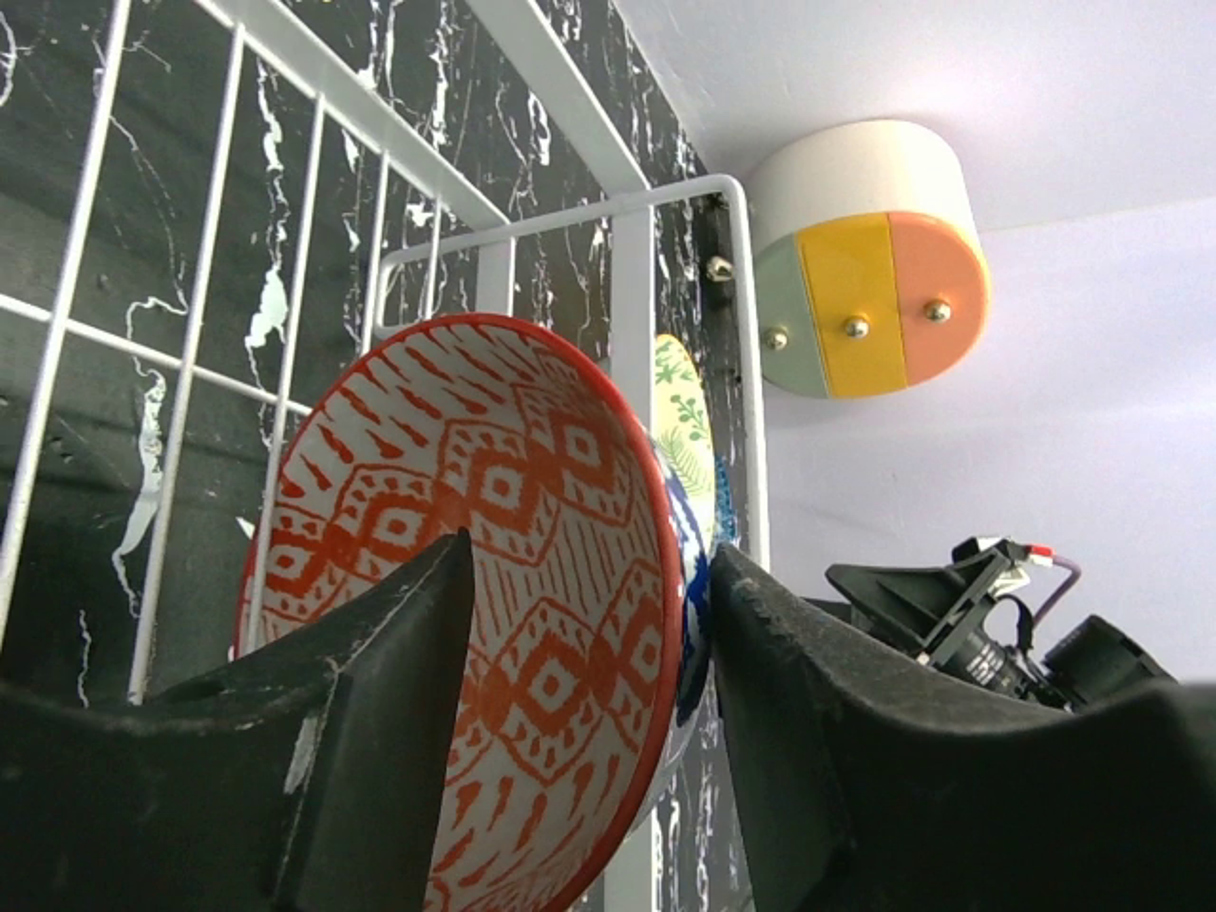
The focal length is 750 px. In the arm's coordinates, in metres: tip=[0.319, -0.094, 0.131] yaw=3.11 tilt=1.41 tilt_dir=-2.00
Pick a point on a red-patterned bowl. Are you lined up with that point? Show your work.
Red-patterned bowl: at (494, 570)
Going straight down, the gripper lands at: (279, 572)
Gap right in the picture ≈ 0.020 m
Gap up in the picture ≈ 0.001 m
Picture right, in the arm's axes = (cos(yaw), sin(yaw)) = (cos(3.11), sin(3.11)) = (-1.000, 0.032)
Picture up, in the arm's axes = (-sin(yaw), cos(yaw)) = (-0.032, -1.000)
Move = gap right * picture right + gap up * picture up = 0.020 * (-1.000, 0.032) + 0.001 * (-0.032, -1.000) = (-0.020, 0.000) m
Target = tip + move = (0.319, -0.094) + (-0.020, 0.000) = (0.299, -0.094) m
Length of the move = sqrt((-0.020)^2 + 0.000^2) = 0.02000 m
Lined up (within 0.02 m)? 0.02000 >= 0.02, so no
